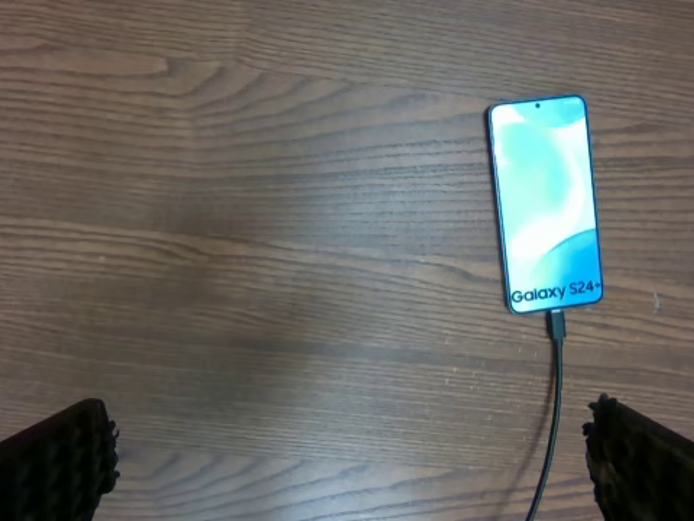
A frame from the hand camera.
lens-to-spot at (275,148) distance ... 339 mm
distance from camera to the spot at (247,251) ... 342 mm
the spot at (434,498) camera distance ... 367 mm
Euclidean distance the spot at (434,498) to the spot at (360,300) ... 168 mm
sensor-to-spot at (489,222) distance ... 357 mm
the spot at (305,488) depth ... 357 mm
